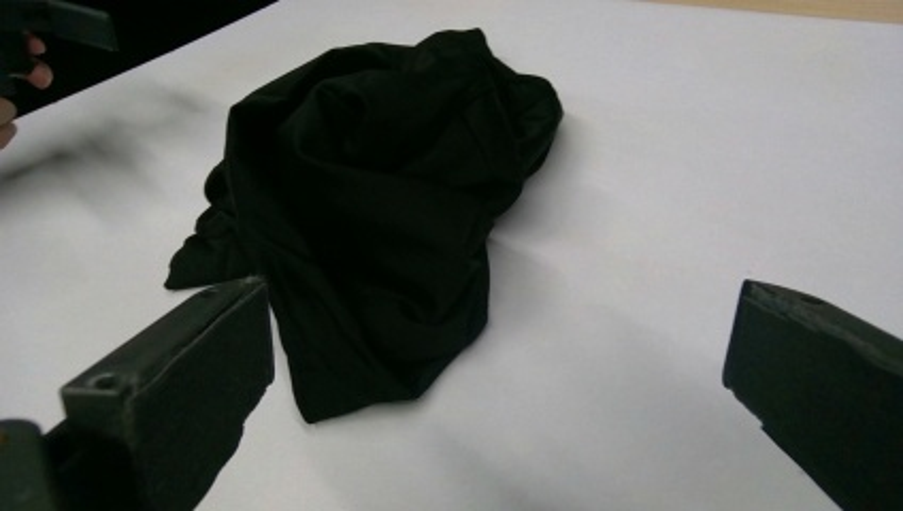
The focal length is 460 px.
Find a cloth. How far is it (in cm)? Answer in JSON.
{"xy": [373, 201], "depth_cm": 16.9}
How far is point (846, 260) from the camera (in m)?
0.17
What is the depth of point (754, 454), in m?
0.14
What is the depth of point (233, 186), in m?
0.19
